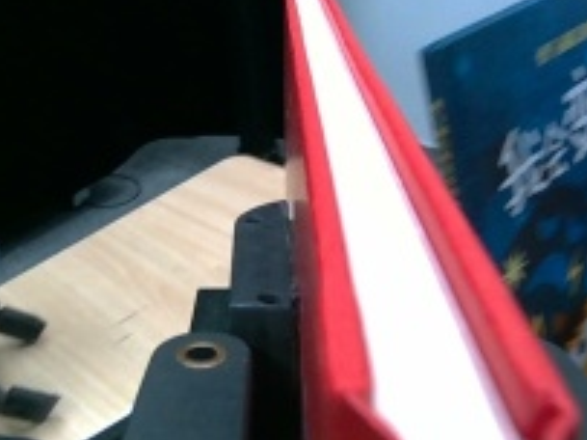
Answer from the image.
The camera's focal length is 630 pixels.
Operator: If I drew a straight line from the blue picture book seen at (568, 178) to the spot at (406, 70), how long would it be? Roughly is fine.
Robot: 1.6 m
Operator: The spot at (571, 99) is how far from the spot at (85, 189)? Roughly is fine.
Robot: 1.8 m
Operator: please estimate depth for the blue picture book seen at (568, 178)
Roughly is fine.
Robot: 0.3 m
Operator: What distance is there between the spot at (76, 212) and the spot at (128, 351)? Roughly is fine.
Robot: 1.5 m
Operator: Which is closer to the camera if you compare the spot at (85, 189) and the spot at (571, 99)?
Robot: the spot at (571, 99)
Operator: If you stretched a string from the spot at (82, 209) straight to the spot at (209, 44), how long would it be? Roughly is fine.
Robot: 0.6 m
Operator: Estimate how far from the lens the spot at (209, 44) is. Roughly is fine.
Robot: 1.8 m
